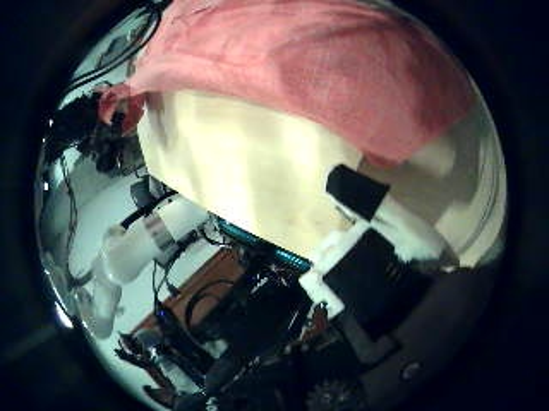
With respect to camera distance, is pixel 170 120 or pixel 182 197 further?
pixel 182 197

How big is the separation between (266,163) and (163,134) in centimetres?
26.3

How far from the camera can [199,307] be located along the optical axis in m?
0.98

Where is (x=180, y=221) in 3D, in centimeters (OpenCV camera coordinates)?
(-21.6, 4.8, 27.5)

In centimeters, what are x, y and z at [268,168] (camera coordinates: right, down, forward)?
(-0.1, -3.0, 11.4)

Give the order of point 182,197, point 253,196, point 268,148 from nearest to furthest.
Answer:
point 268,148, point 253,196, point 182,197

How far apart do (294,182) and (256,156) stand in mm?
42

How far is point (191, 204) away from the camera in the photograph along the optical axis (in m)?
0.30

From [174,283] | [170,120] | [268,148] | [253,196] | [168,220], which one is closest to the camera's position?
[268,148]

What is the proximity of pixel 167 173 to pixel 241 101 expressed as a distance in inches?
12.65

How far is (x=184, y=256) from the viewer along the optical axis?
54.87 inches

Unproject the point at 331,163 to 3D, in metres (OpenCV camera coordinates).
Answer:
(0.044, -0.027, 0.083)

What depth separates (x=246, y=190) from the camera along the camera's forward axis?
0.15 metres

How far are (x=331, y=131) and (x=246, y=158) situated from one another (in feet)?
0.27

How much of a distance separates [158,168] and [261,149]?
0.42m

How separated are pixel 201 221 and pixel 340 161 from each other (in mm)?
353

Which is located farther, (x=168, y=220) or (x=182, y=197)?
(x=182, y=197)

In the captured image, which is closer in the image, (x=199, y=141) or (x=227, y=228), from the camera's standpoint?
(x=199, y=141)

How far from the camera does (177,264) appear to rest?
1270 mm

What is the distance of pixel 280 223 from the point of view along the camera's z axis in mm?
141

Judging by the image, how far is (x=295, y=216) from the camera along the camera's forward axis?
125 millimetres

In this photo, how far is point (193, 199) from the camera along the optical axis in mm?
256

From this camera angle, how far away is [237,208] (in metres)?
0.17
